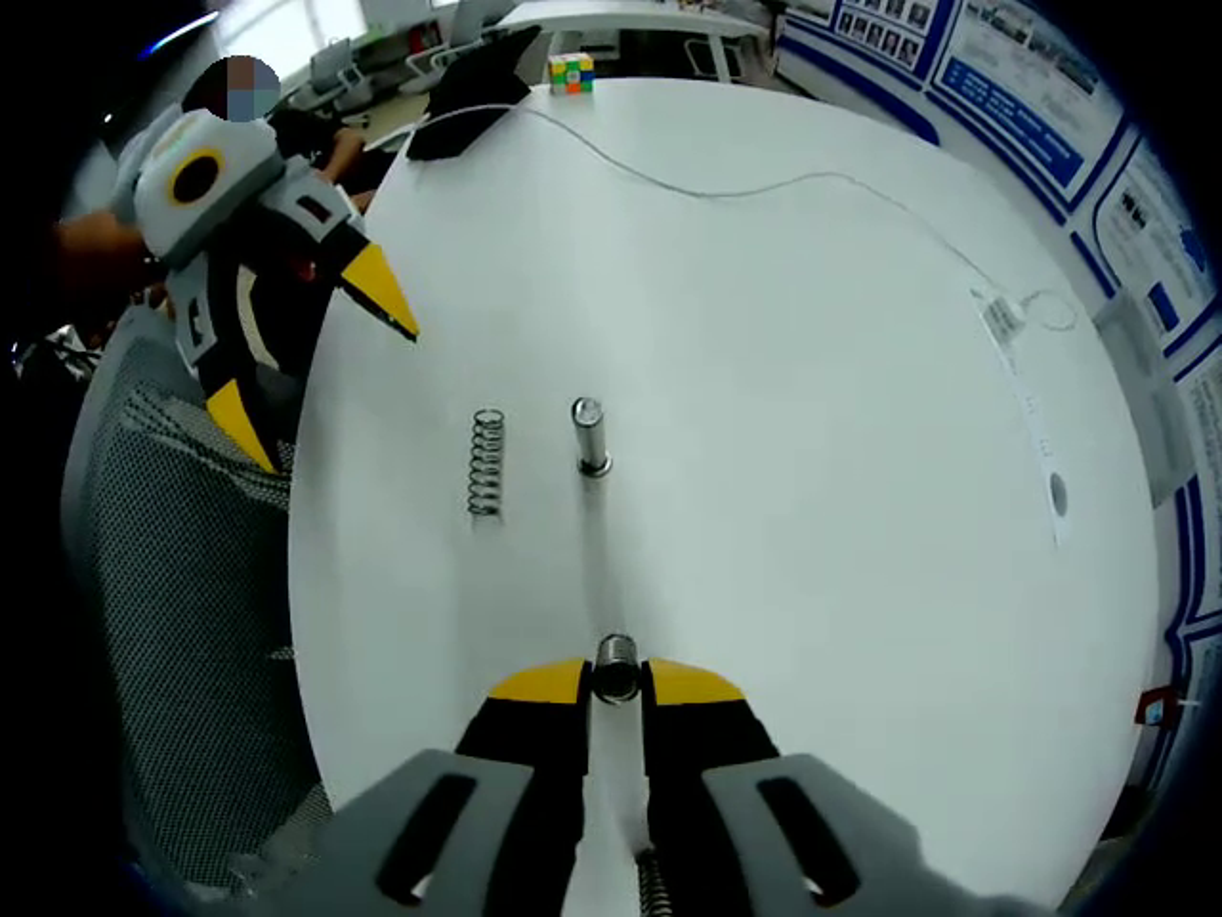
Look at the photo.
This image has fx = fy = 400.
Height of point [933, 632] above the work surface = 0 cm.
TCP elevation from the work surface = 5 cm.
